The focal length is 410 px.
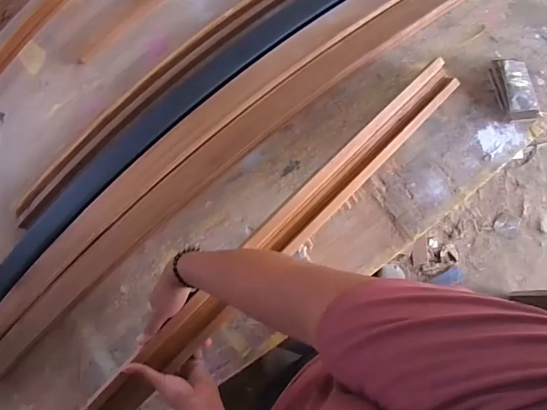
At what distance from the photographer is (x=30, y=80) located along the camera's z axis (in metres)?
0.908

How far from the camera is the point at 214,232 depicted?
727 millimetres

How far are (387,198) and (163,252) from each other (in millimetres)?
416

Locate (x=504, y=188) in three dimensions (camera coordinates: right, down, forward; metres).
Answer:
(0.863, -0.073, 1.372)

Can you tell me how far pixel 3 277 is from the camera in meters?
0.757

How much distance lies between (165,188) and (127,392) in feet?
1.194

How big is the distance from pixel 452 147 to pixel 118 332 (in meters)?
0.712

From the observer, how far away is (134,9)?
0.873m

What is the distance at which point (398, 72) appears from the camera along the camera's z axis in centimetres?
71.1

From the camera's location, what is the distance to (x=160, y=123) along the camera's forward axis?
75.9 centimetres

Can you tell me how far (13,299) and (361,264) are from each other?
0.730 m

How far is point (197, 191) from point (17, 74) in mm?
681

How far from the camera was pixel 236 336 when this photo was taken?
2.250 feet

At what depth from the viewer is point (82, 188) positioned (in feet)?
2.512

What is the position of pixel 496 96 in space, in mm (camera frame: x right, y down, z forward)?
(406, -206, 658)

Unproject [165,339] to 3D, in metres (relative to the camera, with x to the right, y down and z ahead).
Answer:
(-0.164, 0.198, 0.578)

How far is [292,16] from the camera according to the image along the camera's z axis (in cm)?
76.0

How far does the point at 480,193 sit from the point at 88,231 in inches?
51.33
